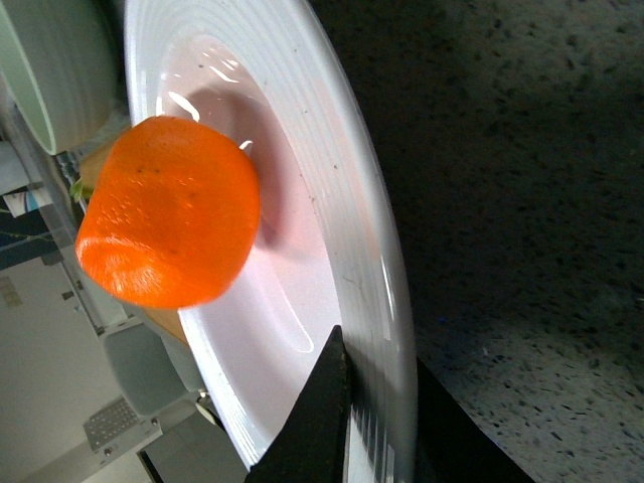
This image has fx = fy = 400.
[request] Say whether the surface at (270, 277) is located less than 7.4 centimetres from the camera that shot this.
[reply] No
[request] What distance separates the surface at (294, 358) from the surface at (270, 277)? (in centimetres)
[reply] About 4 centimetres
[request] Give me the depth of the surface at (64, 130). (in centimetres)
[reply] About 24 centimetres
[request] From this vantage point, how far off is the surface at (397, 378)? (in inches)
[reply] About 3 inches
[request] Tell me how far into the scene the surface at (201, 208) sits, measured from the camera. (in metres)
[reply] About 0.13 metres
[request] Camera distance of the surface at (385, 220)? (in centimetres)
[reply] About 6 centimetres
